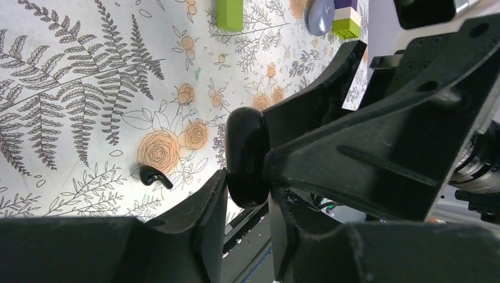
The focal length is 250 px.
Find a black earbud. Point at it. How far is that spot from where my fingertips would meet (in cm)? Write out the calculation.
Where the fingertips would meet: at (247, 176), depth ≈ 14.9 cm
Black earbud: at (150, 174), depth ≈ 19.2 cm
Ahead = object depth − fingertip depth = 19.2 − 14.9 = 4.3 cm
Right of the fingertips ≈ -7.4 cm
Down from the fingertips ≈ 0.4 cm
Distance = √(ahead² + right² + down²) = √(4.3² + (-7.4)² + 0.4²) = 8.6 cm
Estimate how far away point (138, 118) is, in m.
0.193
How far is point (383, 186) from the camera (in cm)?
12.5
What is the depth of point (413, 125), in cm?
11.9
